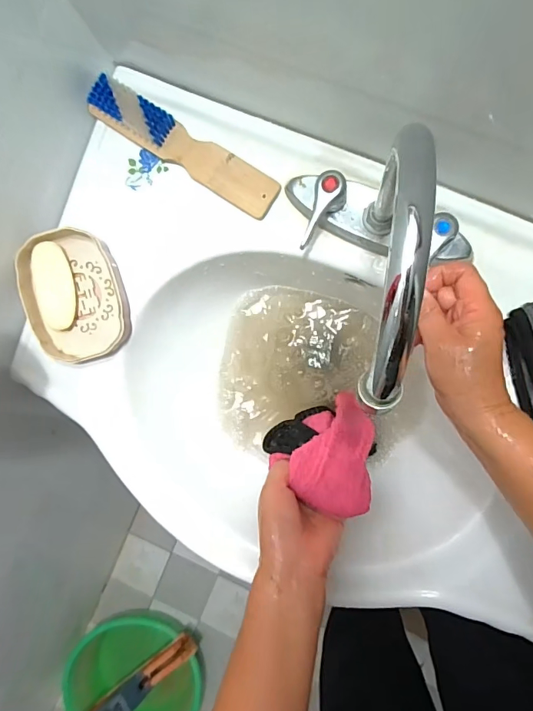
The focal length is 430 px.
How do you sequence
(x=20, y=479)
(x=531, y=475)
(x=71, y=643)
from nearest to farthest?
1. (x=531, y=475)
2. (x=20, y=479)
3. (x=71, y=643)

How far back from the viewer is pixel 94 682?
4.010 ft

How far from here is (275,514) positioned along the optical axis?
1.236 ft

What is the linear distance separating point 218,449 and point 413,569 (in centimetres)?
24.2

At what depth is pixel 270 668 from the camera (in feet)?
1.049

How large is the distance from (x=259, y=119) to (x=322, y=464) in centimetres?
33.9

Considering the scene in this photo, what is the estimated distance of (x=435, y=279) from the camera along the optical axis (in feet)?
1.161

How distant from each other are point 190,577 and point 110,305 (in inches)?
42.78

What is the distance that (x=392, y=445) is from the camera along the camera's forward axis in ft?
1.659

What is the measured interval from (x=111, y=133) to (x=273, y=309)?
0.254m

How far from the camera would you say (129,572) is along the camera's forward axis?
4.165 feet

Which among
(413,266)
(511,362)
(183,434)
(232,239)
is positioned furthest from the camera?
(183,434)

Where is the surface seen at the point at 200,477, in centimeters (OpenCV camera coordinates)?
(-7.6, 13.9, 49.3)

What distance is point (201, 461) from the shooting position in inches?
19.72

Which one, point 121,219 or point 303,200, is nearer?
point 303,200

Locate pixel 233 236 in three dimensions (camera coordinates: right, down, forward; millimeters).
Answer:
(-35, -124, 449)

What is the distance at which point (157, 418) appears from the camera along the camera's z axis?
491 mm

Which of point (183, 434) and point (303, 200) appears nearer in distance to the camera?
point (303, 200)

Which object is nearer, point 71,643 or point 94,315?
point 94,315

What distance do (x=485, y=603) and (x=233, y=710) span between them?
0.842 feet

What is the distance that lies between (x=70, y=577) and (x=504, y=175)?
4.104 feet

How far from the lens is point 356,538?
1.559ft

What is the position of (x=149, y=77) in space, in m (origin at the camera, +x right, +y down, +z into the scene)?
(-0.117, -0.277, 0.433)
